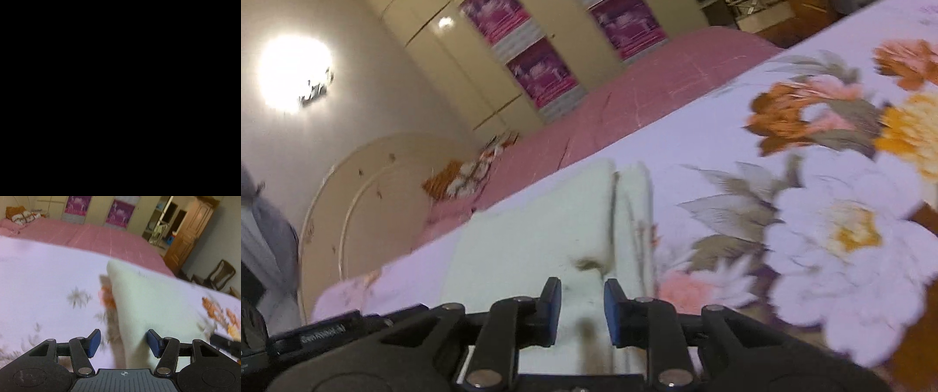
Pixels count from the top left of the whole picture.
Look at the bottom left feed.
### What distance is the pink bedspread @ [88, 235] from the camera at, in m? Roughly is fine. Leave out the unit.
1.28

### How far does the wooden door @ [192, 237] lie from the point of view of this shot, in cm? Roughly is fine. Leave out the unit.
253

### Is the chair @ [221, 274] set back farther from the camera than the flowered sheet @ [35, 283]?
yes

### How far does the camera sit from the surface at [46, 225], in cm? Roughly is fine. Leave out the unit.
129

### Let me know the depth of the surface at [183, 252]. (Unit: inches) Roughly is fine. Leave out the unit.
111

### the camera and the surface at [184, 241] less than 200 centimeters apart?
no

